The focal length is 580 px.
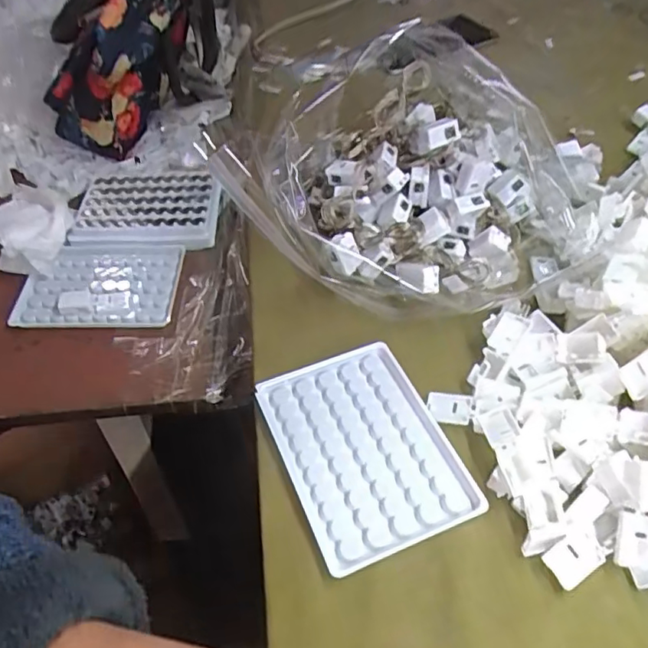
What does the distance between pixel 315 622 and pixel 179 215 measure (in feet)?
1.179

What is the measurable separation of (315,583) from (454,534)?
77 mm

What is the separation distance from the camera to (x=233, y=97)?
0.624 meters

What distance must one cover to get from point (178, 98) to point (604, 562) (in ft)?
1.930

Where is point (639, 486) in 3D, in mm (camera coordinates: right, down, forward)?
(160, 82, 297)

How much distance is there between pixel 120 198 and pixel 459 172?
1.022 feet

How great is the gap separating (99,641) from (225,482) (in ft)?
1.783

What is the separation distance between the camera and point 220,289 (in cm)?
48.6

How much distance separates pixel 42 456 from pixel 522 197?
0.581 meters

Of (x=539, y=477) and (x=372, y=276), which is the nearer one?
(x=539, y=477)

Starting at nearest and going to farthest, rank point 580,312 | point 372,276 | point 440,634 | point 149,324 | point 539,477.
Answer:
point 440,634, point 539,477, point 580,312, point 372,276, point 149,324

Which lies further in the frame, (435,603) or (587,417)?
(587,417)

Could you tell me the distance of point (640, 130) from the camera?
1.795ft

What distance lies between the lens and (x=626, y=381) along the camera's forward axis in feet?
1.076

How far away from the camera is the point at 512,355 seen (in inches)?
14.57

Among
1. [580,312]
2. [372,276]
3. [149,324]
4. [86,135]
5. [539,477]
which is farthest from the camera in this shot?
[86,135]

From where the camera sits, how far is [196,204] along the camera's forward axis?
0.523 metres

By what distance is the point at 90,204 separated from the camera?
0.537 meters

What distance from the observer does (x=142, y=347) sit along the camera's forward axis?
45.5 cm

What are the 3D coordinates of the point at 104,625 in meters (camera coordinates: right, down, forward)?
(-0.090, 0.124, 0.240)

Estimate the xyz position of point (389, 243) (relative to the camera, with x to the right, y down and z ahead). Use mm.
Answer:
(48, -59, 426)

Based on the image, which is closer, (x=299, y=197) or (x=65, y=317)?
(x=299, y=197)

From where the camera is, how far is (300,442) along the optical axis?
35.2cm
